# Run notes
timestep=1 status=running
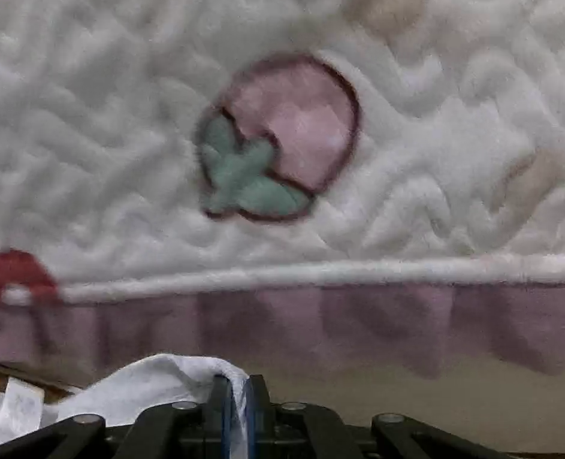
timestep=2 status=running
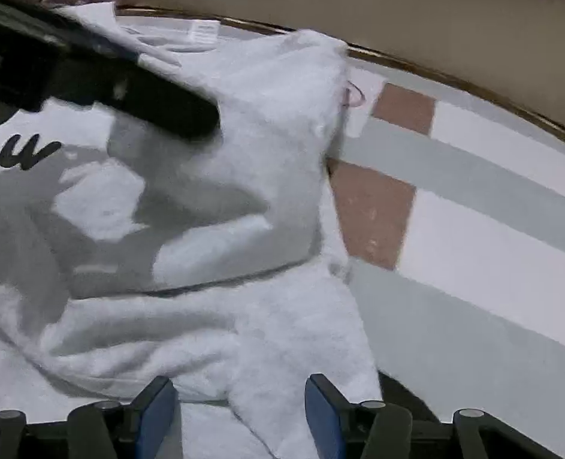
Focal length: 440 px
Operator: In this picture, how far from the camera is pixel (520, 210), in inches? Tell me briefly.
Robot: 10in from the camera.
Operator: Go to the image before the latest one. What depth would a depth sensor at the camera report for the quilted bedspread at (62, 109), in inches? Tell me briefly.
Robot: About 7in from the camera.
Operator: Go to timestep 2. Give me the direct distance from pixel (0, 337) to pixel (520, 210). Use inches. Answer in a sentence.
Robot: It comes to 11in.
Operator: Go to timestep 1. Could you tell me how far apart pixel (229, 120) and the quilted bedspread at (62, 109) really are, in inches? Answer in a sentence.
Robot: That's roughly 3in.
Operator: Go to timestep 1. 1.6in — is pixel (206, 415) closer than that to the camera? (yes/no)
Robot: no
